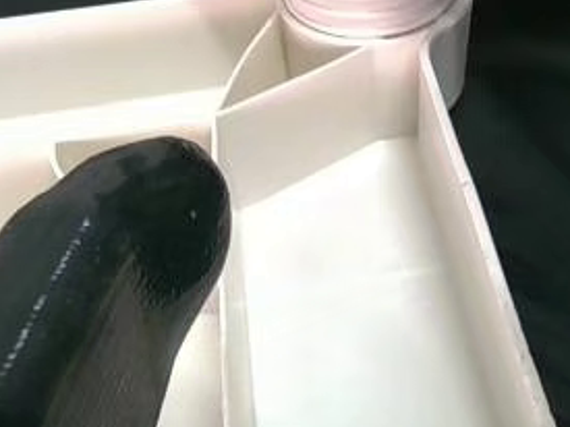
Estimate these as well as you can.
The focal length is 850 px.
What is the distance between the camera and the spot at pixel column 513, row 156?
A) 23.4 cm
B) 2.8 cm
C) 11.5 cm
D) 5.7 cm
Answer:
A) 23.4 cm
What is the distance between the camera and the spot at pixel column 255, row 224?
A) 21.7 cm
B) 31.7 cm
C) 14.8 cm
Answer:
A) 21.7 cm
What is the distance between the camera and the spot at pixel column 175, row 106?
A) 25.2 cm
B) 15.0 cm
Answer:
A) 25.2 cm
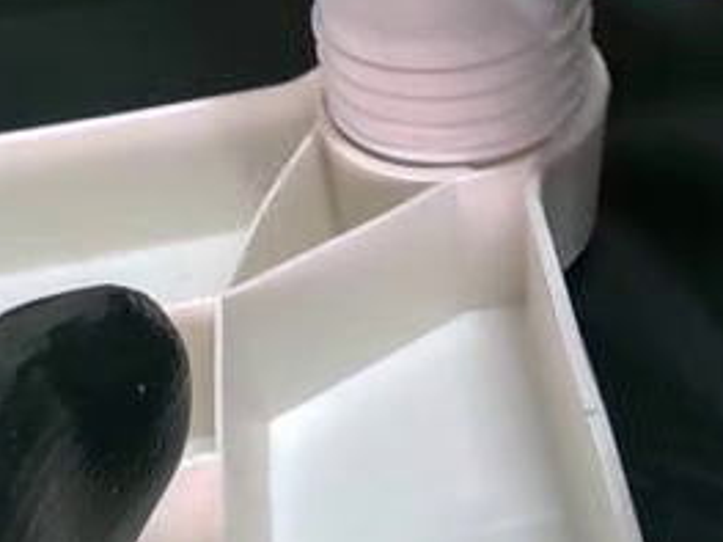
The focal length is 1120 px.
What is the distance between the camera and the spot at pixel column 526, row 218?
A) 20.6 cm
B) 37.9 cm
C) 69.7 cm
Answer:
A) 20.6 cm
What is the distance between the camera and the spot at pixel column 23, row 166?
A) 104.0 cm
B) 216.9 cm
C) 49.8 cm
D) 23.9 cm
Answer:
D) 23.9 cm
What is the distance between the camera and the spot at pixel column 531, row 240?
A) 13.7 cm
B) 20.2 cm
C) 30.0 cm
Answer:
B) 20.2 cm
